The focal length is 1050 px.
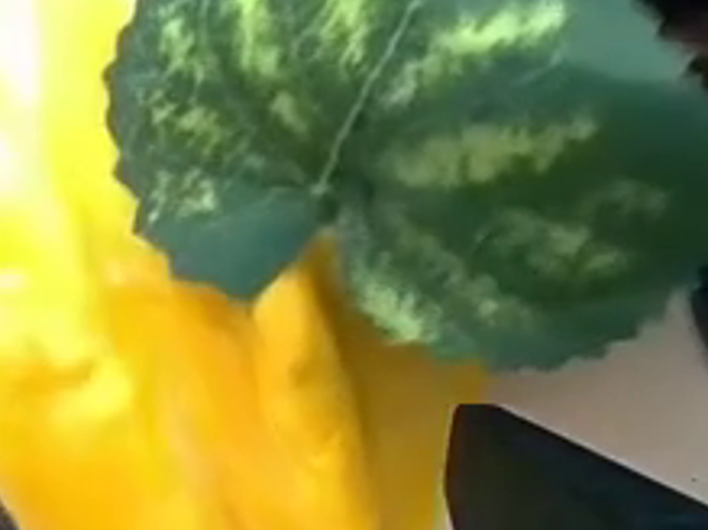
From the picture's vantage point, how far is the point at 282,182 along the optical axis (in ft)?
0.30

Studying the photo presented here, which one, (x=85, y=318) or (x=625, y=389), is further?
(x=625, y=389)

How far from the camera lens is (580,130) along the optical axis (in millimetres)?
76

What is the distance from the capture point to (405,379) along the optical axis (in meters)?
0.12

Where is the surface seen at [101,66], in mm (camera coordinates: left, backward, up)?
(26, -107, 21)

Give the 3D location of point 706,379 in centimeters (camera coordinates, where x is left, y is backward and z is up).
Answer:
(-4.7, -15.7, -1.6)

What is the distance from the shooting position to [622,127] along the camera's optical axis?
7.6 cm

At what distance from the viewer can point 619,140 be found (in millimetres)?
76

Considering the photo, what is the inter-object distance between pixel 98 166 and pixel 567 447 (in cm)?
5.2

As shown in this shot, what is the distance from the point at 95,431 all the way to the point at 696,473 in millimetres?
93

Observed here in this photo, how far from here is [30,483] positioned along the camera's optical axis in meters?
0.12

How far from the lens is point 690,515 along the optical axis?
0.09 metres

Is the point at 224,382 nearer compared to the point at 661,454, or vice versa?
the point at 224,382

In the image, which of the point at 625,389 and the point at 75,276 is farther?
the point at 625,389

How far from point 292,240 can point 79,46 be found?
34 millimetres

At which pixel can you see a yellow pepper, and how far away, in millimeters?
(140, 328), 106 millimeters

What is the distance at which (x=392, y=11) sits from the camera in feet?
0.26
